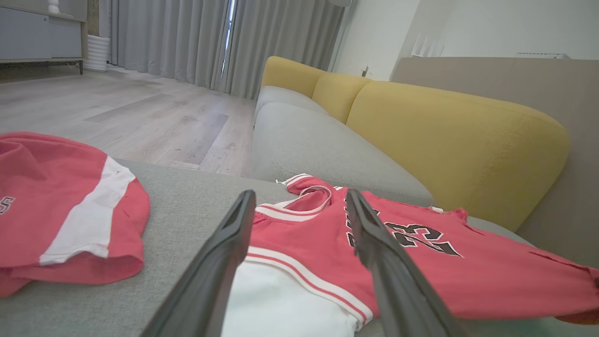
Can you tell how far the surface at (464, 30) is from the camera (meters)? 1.485
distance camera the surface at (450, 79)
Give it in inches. 47.9
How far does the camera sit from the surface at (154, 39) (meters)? 2.924
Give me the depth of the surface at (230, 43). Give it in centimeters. 308.9
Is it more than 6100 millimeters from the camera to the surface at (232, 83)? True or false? false
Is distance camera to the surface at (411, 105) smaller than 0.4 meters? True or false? false
